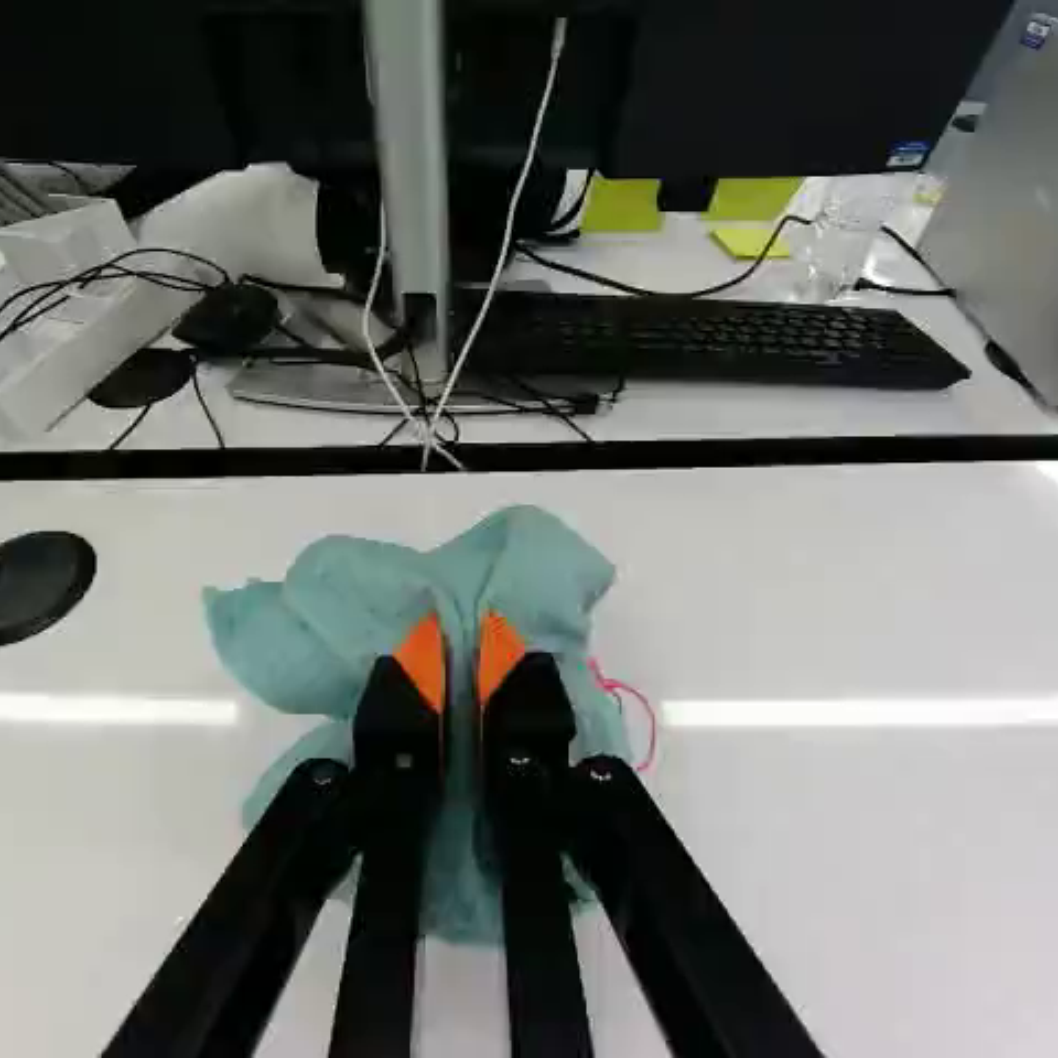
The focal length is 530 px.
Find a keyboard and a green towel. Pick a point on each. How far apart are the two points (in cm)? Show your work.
Keyboard: pixel (576, 336), depth ≈ 45.1 cm
Green towel: pixel (300, 640), depth ≈ 20.1 cm
Gap across the image ≈ 27.2 cm
Depth gap = 45.1 - 20.1 = 25.0 cm
Distance = √(gap across the image² + depth gap²) = √(27.2² + 25.0²) = 36.9 cm
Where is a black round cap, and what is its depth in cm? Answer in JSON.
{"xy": [31, 578], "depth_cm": 34.2}
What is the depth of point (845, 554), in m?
0.354
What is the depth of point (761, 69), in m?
0.346
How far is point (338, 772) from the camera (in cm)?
12.7
